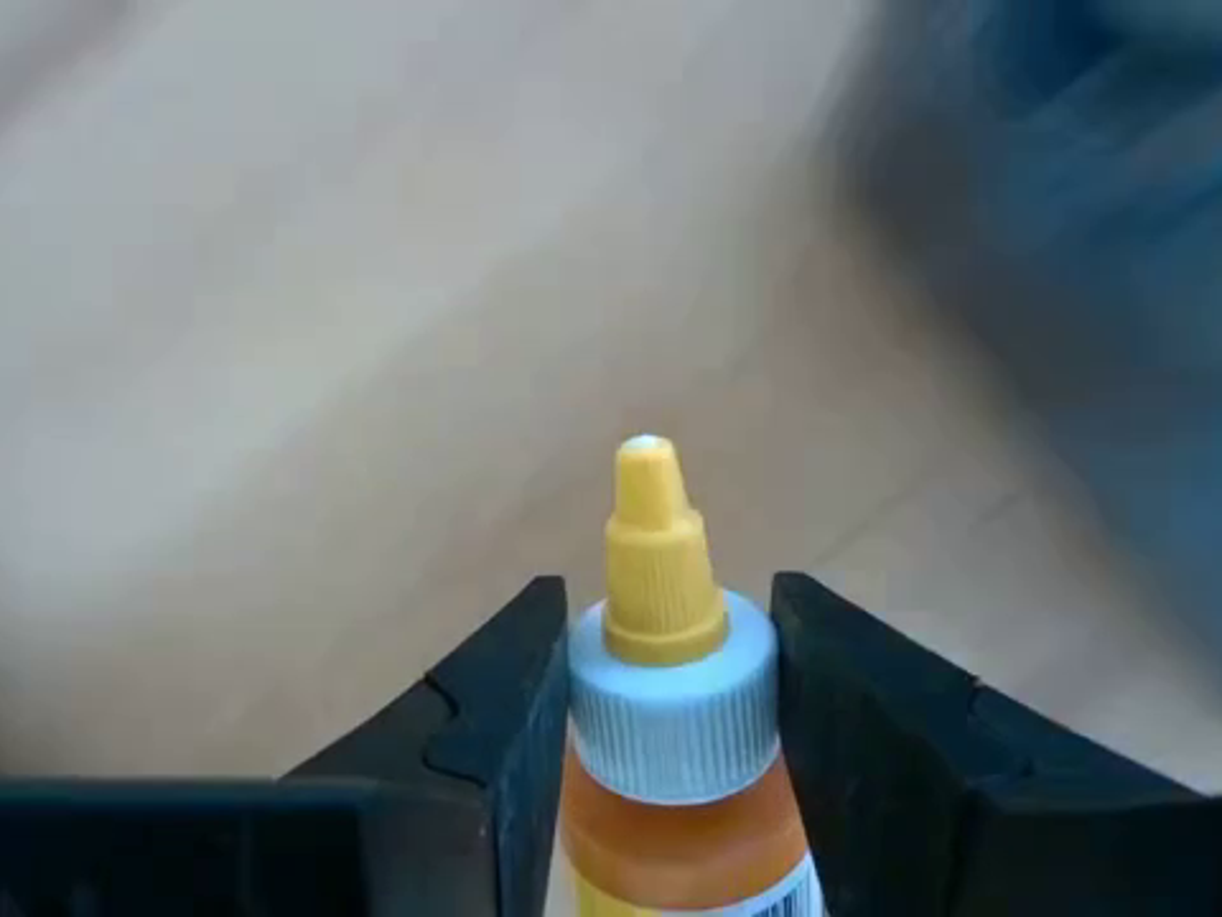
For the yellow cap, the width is 1.1 centimeters.
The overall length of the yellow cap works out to 2.5 centimeters.
